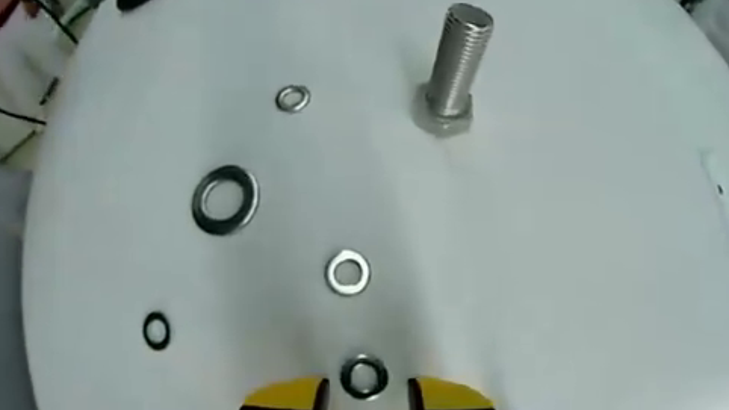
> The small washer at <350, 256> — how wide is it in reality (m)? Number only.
0.018
